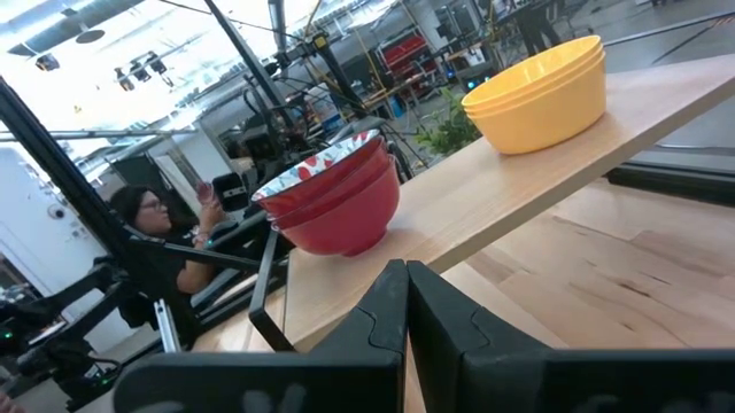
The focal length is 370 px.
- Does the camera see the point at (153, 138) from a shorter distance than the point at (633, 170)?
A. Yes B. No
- B
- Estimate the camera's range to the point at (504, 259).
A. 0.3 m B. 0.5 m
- B
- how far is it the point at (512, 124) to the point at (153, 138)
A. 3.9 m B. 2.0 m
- A
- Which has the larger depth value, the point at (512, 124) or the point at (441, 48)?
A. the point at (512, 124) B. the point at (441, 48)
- B
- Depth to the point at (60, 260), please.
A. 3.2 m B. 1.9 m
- A
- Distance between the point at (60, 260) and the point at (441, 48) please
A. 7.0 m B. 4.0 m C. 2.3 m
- B
